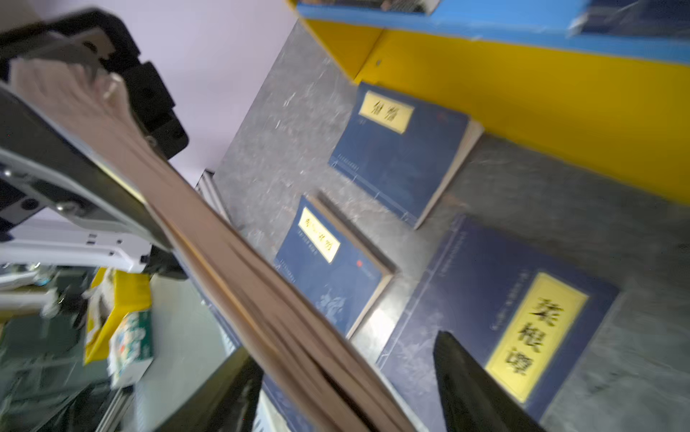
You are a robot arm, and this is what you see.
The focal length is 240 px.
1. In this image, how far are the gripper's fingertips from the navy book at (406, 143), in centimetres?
26.2cm from the fingertips.
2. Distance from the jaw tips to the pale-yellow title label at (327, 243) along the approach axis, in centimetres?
22.7cm from the fingertips.
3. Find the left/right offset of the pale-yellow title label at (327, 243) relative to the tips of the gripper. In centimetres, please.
3.0cm to the left, more or less.
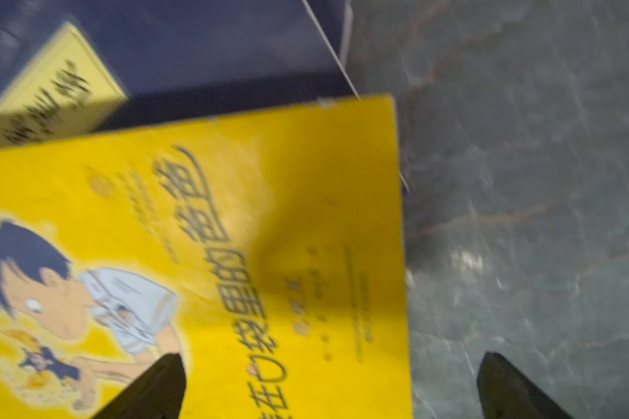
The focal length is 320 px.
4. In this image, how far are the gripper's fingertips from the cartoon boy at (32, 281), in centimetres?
13.0cm from the fingertips.
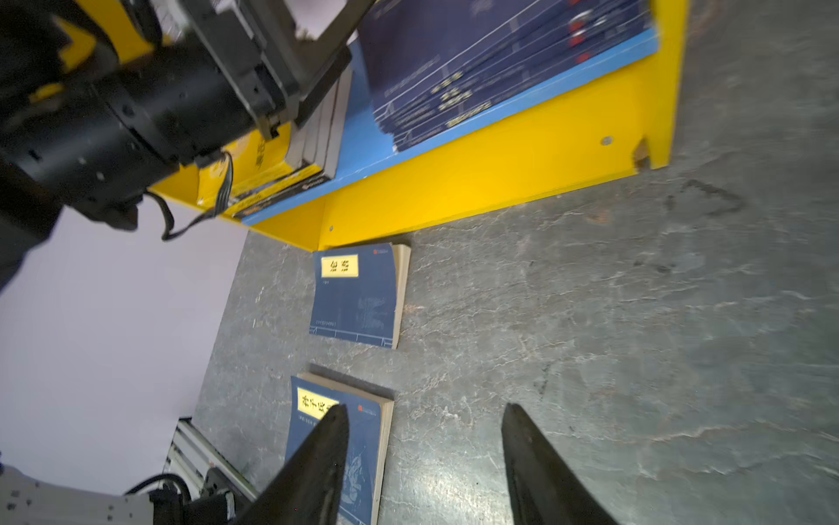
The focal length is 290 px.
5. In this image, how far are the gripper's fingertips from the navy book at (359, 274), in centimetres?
35.4cm from the fingertips.
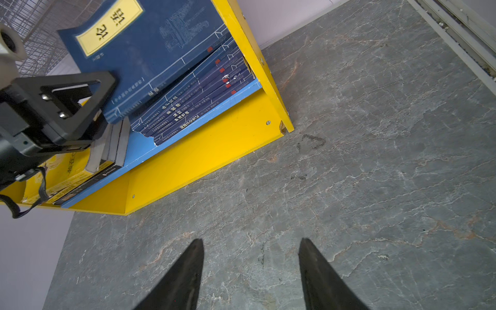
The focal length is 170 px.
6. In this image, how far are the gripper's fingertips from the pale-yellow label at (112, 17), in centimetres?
27.6cm from the fingertips.
